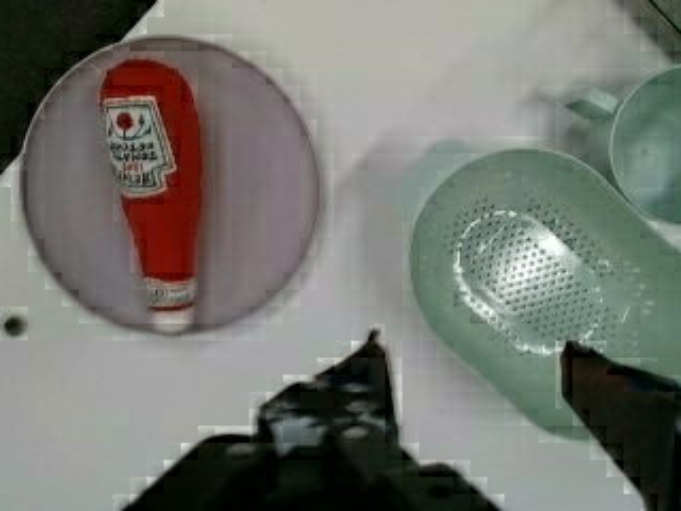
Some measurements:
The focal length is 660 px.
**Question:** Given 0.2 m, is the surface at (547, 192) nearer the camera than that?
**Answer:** no

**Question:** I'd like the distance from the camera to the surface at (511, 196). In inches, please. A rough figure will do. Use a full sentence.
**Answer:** The depth of the surface at (511, 196) is 21 in.

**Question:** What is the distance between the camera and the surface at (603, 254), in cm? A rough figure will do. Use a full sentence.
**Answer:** In camera coordinates, the surface at (603, 254) has a depth of 54 cm.

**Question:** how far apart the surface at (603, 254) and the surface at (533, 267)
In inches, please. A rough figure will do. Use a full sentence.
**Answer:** A straight line from the surface at (603, 254) to the surface at (533, 267) would be 2 in long.

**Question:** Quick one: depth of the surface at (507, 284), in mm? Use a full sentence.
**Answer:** The depth of the surface at (507, 284) is 556 mm.

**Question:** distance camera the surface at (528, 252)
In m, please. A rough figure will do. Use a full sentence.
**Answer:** The camera sees the surface at (528, 252) at a depth of 0.55 m.

